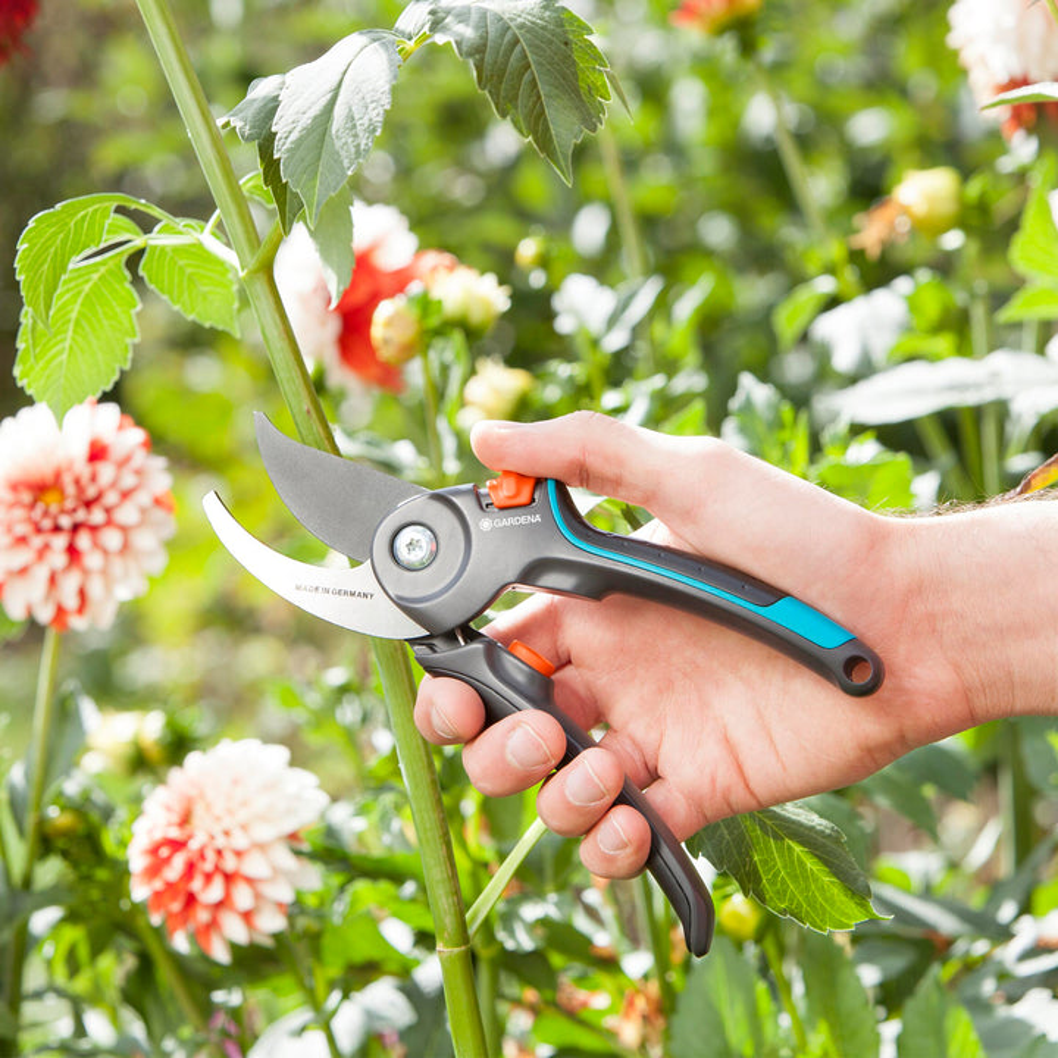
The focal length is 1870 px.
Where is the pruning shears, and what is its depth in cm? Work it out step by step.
Position in the image: (497, 556)
Edge pixels: (209, 497), (867, 691)
Size in pixels = √((867 - 209)² + (691 - 497)²) = 686 px
True size ≈ 20.5 cm
Depth = focal length · true size / size in pixels = 1870 · 20.5 / 686 = 55.9 cm
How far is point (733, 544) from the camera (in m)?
0.570
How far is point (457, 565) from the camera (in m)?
0.560
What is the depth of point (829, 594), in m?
0.577
